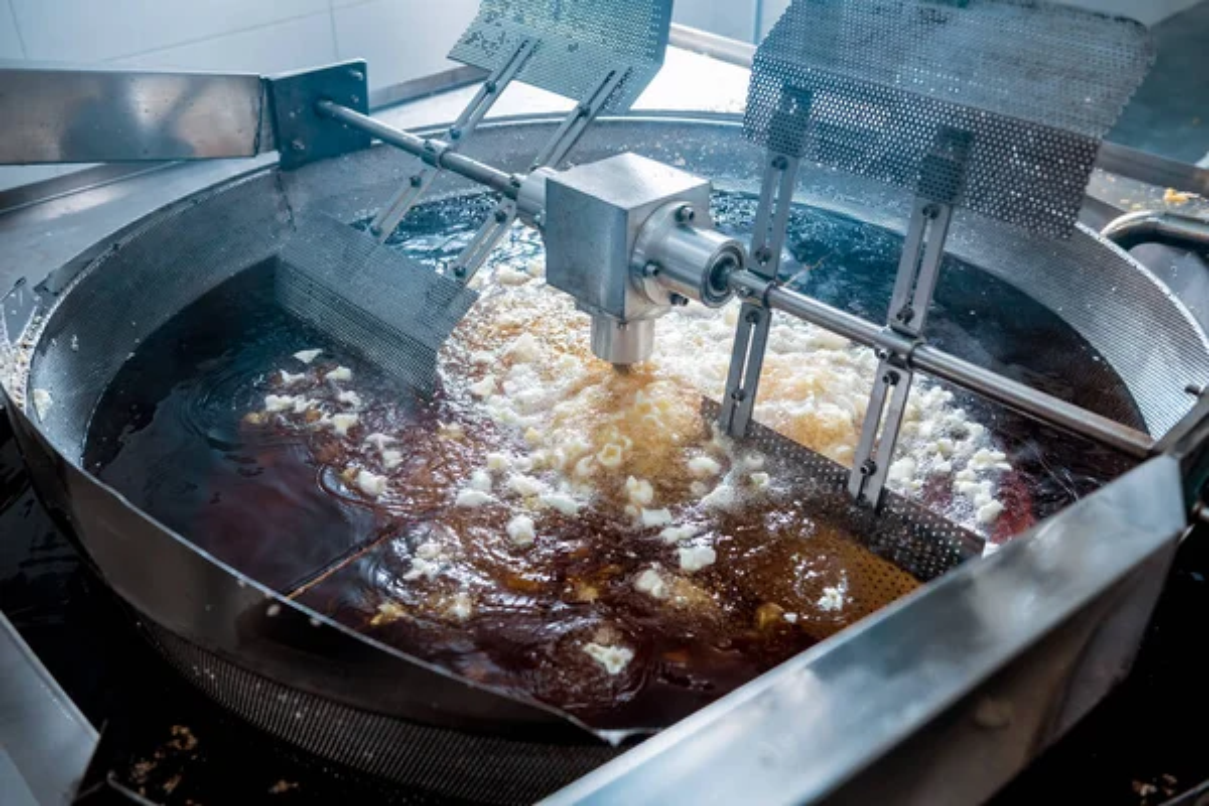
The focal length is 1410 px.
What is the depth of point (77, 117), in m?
1.540
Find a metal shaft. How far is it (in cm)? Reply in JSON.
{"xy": [950, 369], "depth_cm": 110.7}
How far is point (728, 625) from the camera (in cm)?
114.2
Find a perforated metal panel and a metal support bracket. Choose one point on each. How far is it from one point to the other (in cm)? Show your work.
Perforated metal panel: at (867, 526), depth ≈ 122.0 cm
Metal support bracket: at (909, 315), depth ≈ 113.2 cm
Difference in the image plane ≈ 17.8 cm
Depth difference = 122.0 - 113.2 = 8.8 cm
Straight-line distance = sqrt(difference in the image plane^2 + depth difference^2) = sqrt(17.8^2 + 8.8^2) = 19.9 cm
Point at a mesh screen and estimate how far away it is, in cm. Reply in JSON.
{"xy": [371, 299], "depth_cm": 149.4}
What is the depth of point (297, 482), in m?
1.298
